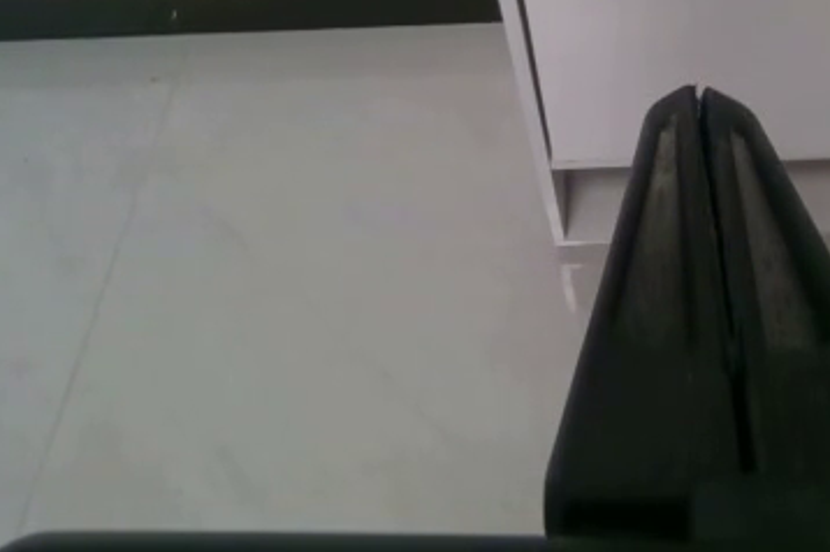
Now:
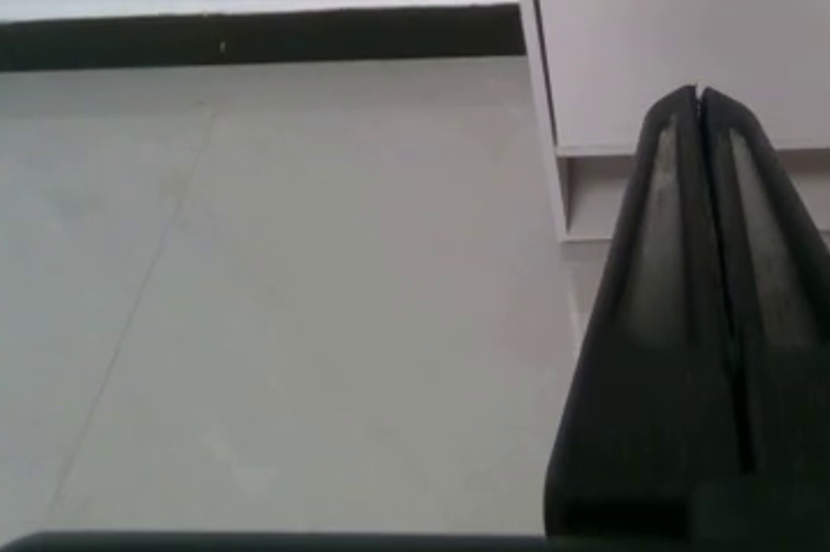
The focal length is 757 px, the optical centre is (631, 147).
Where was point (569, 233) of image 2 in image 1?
[566, 233]
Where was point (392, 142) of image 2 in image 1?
[368, 127]
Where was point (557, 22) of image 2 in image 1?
[546, 35]
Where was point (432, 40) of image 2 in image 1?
[409, 7]
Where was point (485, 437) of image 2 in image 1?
[475, 471]
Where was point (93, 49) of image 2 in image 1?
[28, 19]
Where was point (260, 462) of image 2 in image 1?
[231, 500]
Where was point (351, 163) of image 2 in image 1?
[322, 152]
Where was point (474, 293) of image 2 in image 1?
[460, 305]
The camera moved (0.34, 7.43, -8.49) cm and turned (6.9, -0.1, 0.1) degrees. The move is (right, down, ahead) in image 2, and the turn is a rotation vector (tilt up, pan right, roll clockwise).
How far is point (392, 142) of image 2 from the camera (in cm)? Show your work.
Same point in image 1: (368, 127)
Lens distortion: small
Without the rotation = (368, 127) rotated by (-6.9, 0.1, -0.1) degrees = (368, 219)
Parallax in y = 219 - 142 = 77 px
Pixels from centre = 219 - 147 = 72 px
Depth = (focal length * move down - pixels from centre * move ahead) / parallax = (757 * 7.43 - 72 * (-8.49)) / 77 = (5624.51 - (-611.28)) / 77 = 6235.79 / 77 = 81.0 cm
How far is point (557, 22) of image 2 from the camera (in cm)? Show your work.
Same point in image 1: (546, 35)
Lens distortion: small
Without the rotation = (546, 35) rotated by (-6.9, 0.1, -0.1) degrees = (548, 127)
Parallax in y = 127 - 22 = 105 px
Pixels from centre = 127 - 147 = -20 px
Depth = (focal length * move down - pixels from centre * move ahead) / parallax = (757 * 7.43 - (-20) * (-8.49)) / 105 = (5624.51 - 169.8) / 105 = 5454.71 / 105 = 51.9 cm
